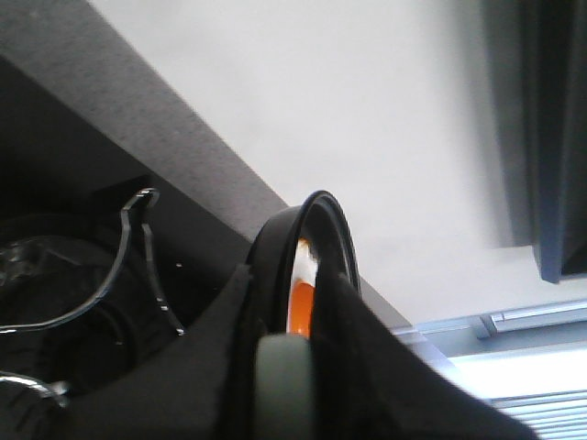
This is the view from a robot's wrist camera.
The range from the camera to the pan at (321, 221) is 24 centimeters.
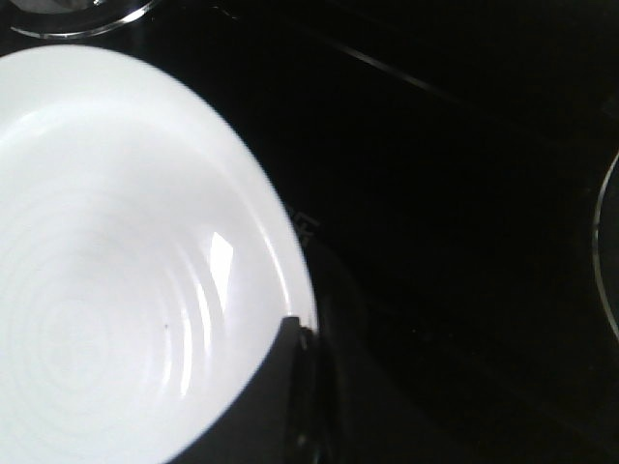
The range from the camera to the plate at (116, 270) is 14 centimeters.
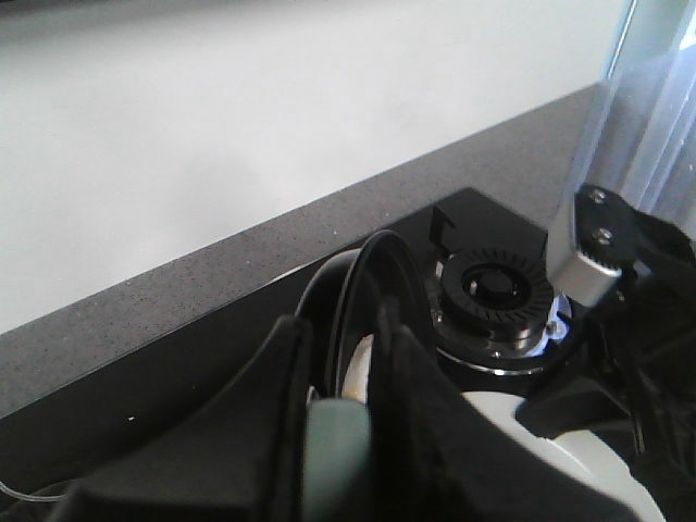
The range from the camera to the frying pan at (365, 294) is 23 centimeters.
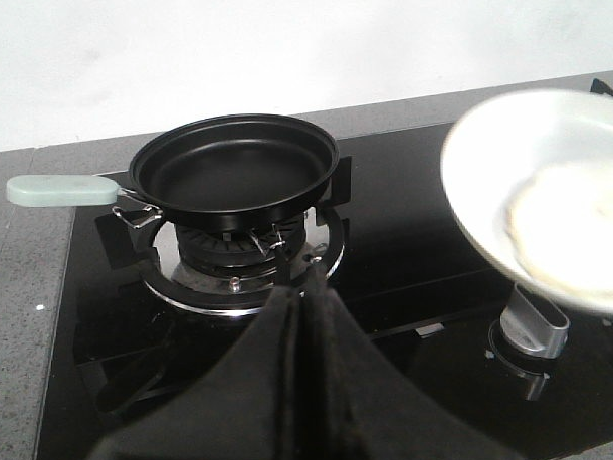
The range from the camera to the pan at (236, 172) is 42 centimeters.
